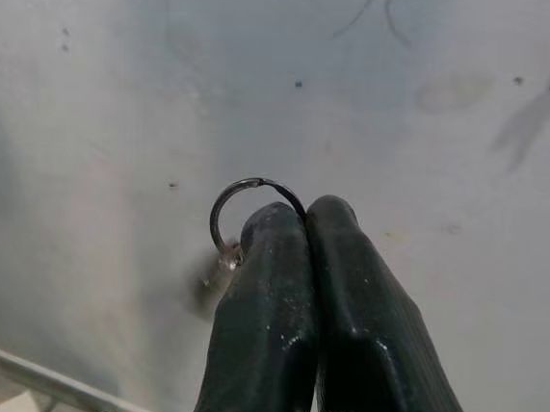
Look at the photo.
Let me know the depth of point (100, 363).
84.2 centimetres.
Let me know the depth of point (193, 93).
55.2 centimetres.
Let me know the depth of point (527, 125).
43.3 centimetres.
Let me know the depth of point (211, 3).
50.3 centimetres.
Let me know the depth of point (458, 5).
41.4 centimetres.
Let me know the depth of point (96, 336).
82.5 centimetres.
